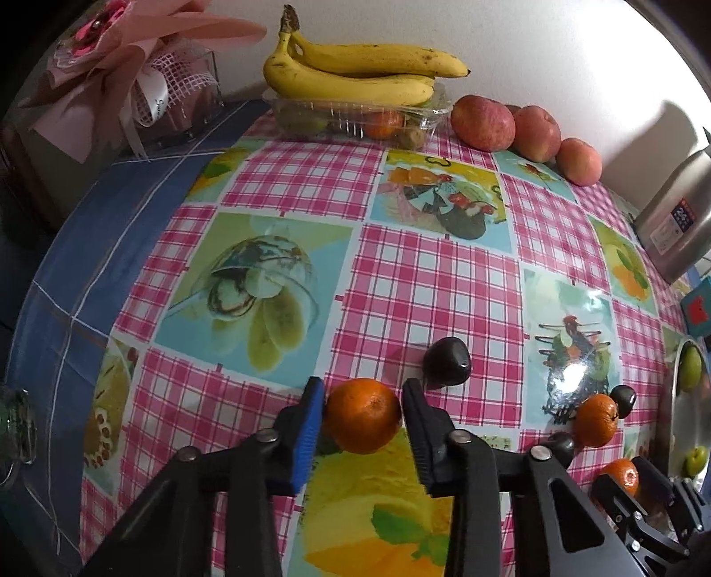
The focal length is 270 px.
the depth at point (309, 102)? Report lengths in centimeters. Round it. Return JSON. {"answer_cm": 20}
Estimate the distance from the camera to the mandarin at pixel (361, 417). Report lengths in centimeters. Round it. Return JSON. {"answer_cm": 11}
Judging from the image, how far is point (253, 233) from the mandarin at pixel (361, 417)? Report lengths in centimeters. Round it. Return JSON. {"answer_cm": 15}
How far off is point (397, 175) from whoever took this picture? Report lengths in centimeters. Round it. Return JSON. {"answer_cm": 22}
